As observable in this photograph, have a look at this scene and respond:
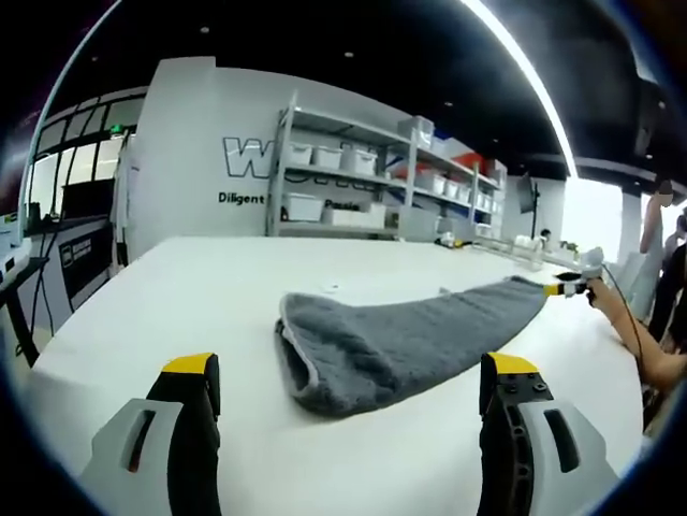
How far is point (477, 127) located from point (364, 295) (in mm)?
4165

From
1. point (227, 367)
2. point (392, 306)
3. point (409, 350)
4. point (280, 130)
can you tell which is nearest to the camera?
point (227, 367)

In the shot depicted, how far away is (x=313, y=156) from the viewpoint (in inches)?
86.21

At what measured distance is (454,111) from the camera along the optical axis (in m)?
2.735

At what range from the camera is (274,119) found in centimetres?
221.8

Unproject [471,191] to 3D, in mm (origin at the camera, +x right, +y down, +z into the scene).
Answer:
(2020, -1075, 3260)

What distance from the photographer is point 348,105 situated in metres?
2.611

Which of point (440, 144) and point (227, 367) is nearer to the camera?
point (227, 367)

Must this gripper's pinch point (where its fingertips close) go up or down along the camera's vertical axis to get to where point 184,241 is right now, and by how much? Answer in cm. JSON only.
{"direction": "up", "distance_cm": 11.0}

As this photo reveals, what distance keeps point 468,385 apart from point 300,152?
7.468 ft

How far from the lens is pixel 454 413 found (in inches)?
5.88

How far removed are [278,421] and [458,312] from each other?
0.315 metres

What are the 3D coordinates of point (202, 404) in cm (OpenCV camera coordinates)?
(-5.9, 5.9, 6.3)

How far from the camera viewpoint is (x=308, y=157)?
211.1 centimetres

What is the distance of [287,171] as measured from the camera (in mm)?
2431

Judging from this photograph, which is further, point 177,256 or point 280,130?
point 280,130

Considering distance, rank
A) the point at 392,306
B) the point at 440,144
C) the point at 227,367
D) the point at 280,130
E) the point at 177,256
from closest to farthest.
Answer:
the point at 227,367
the point at 392,306
the point at 177,256
the point at 280,130
the point at 440,144

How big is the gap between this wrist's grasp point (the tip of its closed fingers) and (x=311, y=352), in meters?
0.091

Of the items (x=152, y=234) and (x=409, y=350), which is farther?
(x=152, y=234)

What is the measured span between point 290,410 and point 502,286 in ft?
1.894

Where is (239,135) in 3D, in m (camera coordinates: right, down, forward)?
(-1.218, -1.353, 2.080)

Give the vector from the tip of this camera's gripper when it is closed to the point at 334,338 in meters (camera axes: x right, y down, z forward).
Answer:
(-0.012, 0.032, 0.098)

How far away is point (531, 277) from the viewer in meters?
0.731

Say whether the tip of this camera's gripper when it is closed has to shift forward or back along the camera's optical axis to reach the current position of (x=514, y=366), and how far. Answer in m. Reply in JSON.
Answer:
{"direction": "back", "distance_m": 0.048}

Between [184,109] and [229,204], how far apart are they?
4.264 feet

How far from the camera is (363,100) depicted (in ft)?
8.839

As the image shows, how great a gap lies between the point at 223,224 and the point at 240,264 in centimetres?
211.9
